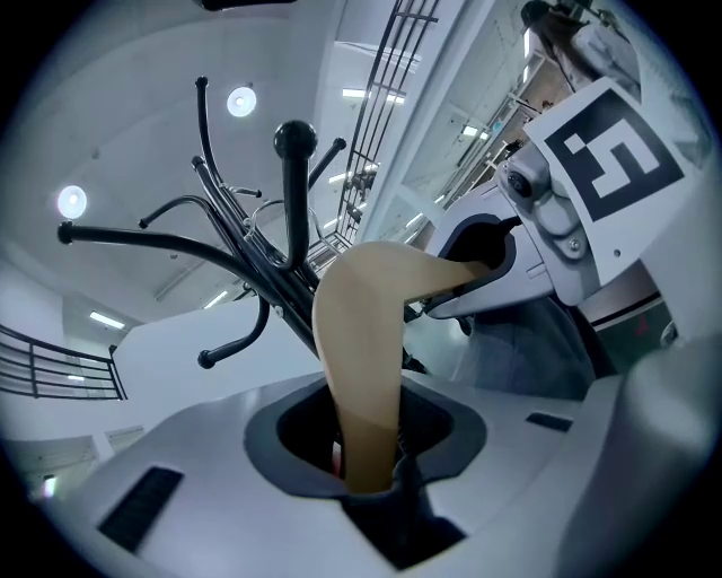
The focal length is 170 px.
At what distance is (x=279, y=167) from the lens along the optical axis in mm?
3879

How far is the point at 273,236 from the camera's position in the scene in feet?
19.040

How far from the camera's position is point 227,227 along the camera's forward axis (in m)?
0.175

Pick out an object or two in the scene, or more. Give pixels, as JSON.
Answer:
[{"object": "coat rack", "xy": [297, 203]}]

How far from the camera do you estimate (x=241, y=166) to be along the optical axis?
3.116 m

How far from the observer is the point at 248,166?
324.3cm
